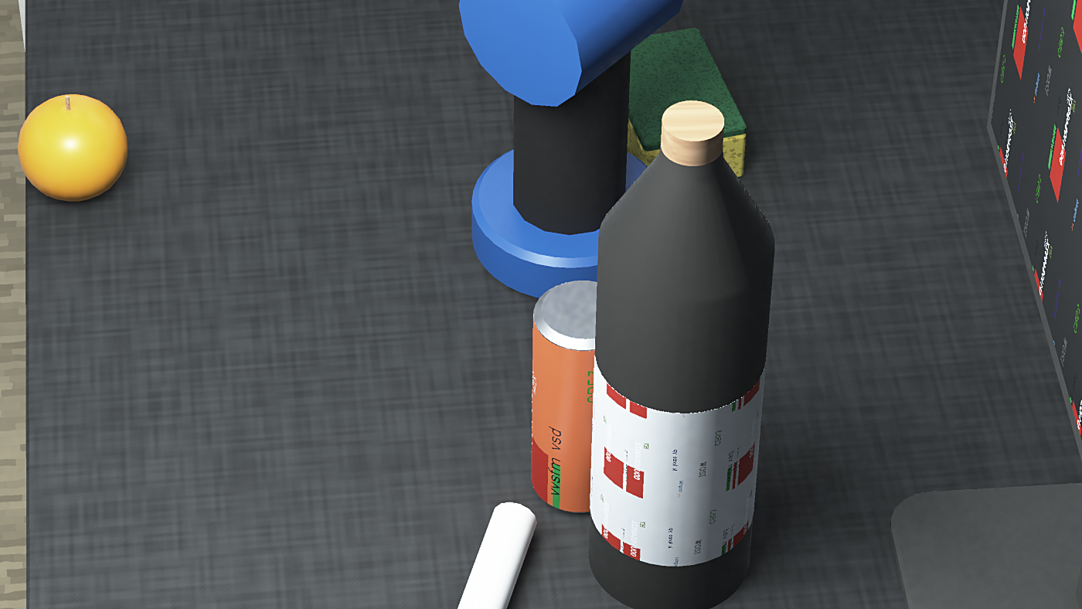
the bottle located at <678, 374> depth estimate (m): 1.64
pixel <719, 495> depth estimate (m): 1.71
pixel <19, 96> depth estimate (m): 3.24
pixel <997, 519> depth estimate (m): 1.81
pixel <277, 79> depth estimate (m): 2.09
